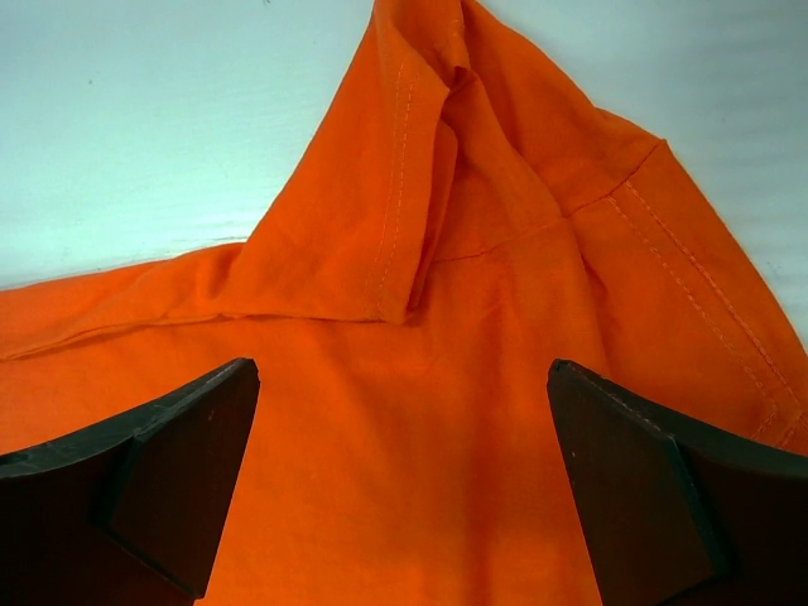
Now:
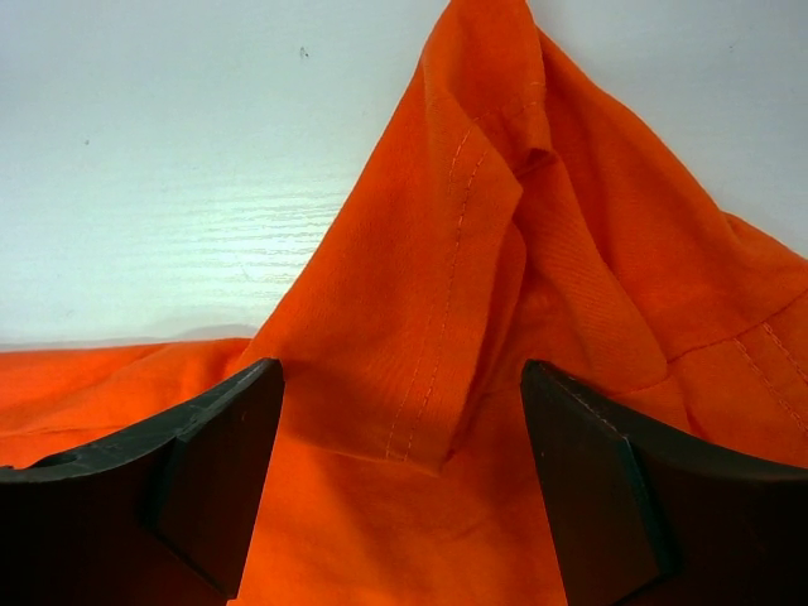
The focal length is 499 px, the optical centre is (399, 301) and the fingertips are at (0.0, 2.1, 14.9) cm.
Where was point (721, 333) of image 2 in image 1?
[598, 193]
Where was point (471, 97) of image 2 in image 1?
[411, 38]
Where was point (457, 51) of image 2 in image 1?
[399, 4]
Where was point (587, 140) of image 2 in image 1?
[496, 61]
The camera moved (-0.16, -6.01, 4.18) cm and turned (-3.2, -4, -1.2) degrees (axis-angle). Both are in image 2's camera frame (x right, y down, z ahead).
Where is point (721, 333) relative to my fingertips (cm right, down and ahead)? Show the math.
In image 1: (598, 193)
Lens distortion: small
With the camera's turn undone = (598, 193) rotated by (3.2, 4, 1.2) degrees = (645, 164)
Disparity in y = 164 - 333 = -169 px
Pixels from centre = 164 - 301 = -137 px
Depth = (focal length × move down - pixels from centre × move ahead) / disparity = (499 × (-6.01) - (-137) × 4.18) / (-169) = (-2998.99 - (-572.66)) / (-169) = -2426.33 / (-169) = 14.4 cm
Right of the camera = (x - centre x) × depth / focal length = (721 - 399) × 14.4 / 499 = 9.3 cm
Down from the camera = (y - centre y) × depth / focal length = (333 - 301) × 14.4 / 499 = 0.9 cm
Offset = (right, down, depth) - fingertips = (9.3, 0.9, 14.4) - (0.0, 2.1, 14.9) = (9.3, -1.2, -0.5) cm
Between the fingers? no
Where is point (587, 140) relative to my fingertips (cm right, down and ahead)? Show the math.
In image 1: (496, 61)
Lens distortion: small
With the camera's turn undone = (496, 61) rotated by (3.2, 4, 1.2) degrees = (542, 24)
Disparity in y = 24 - 140 = -116 px
Pixels from centre = 24 - 301 = -277 px
Depth = (focal length × move down - pixels from centre × move ahead) / disparity = (499 × (-6.01) - (-277) × 4.18) / (-116) = (-2998.99 - (-1157.86)) / (-116) = -1841.13 / (-116) = 15.9 cm
Right of the camera = (x - centre x) × depth / focal length = (587 - 399) × 15.9 / 499 = 6.0 cm
Down from the camera = (y - centre y) × depth / focal length = (140 - 301) × 15.9 / 499 = -5.1 cm
Offset = (right, down, depth) - fingertips = (6.0, -5.1, 15.9) - (0.0, 2.1, 14.9) = (6.0, -7.2, 1.0) cm
Between the fingers? no
